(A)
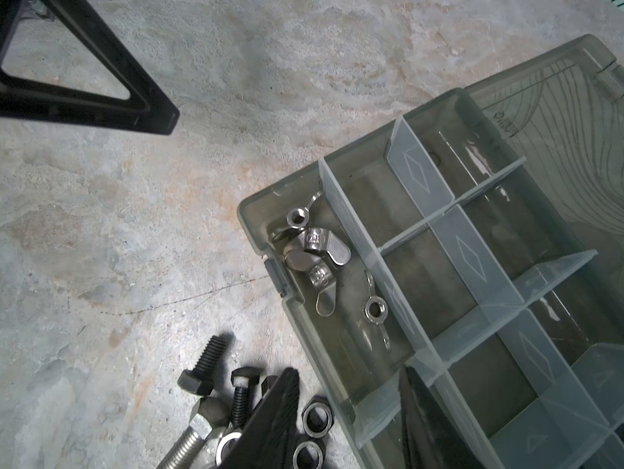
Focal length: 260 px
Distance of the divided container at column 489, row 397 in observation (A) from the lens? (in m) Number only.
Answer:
0.181
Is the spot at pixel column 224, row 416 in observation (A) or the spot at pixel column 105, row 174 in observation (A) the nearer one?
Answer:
spot at pixel column 224, row 416 in observation (A)
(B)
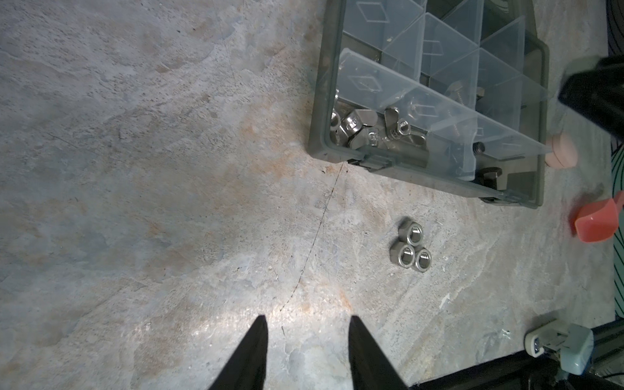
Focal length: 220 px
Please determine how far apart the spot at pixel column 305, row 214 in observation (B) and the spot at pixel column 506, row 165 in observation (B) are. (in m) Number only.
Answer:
0.299
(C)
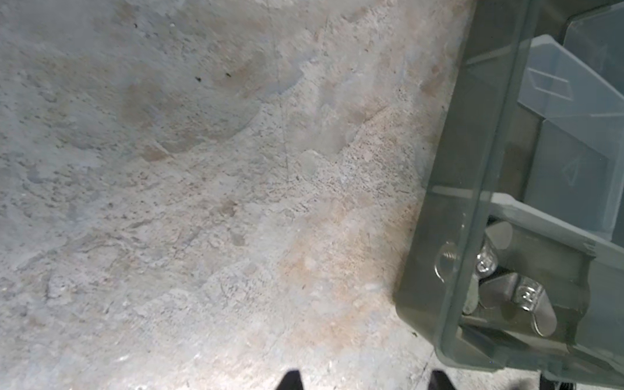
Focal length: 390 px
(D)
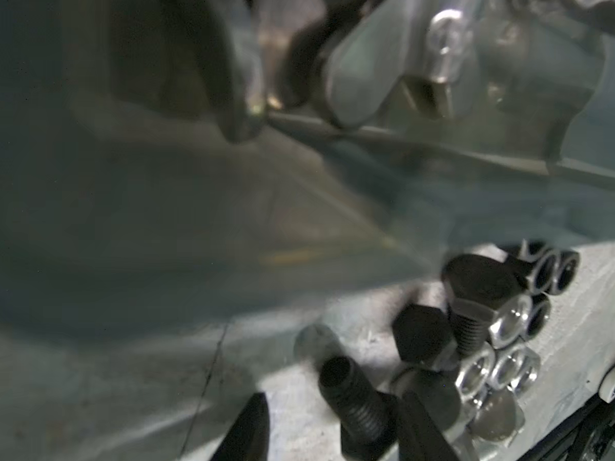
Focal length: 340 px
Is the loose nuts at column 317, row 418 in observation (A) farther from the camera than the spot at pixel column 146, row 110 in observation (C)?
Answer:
yes
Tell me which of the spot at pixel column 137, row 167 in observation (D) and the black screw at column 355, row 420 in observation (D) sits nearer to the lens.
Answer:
spot at pixel column 137, row 167 in observation (D)
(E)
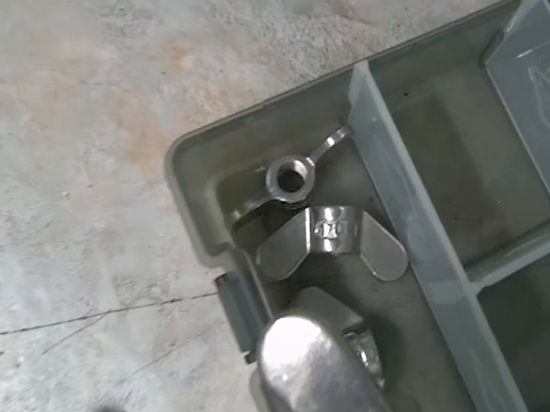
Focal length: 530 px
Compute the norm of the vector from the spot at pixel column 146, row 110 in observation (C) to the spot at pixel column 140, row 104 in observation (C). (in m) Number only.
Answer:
0.003
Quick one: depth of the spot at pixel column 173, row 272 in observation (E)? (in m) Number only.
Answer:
0.211
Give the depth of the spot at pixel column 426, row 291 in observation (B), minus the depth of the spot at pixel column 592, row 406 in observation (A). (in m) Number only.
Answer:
0.128
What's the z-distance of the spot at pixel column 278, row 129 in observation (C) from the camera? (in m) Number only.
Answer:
0.175
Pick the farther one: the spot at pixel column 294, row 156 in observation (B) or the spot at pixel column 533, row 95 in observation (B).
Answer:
spot at pixel column 533, row 95 in observation (B)
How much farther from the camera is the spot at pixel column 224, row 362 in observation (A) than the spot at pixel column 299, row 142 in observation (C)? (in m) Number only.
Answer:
0.031
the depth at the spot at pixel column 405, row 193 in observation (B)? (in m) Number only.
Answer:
0.251
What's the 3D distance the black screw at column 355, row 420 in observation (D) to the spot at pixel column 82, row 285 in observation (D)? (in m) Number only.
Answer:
0.079
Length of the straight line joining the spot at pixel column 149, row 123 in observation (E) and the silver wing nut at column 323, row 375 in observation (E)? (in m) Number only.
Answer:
0.148
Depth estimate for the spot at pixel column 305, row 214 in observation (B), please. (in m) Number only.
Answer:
0.206
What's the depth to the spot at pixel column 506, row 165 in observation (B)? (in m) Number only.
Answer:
0.303
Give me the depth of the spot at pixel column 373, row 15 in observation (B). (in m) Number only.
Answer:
0.201
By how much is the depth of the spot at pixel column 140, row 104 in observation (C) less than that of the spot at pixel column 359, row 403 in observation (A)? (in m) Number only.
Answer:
0.032
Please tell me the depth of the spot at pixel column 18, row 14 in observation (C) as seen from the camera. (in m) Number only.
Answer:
0.143
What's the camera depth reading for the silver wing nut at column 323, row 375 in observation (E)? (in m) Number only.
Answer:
0.097
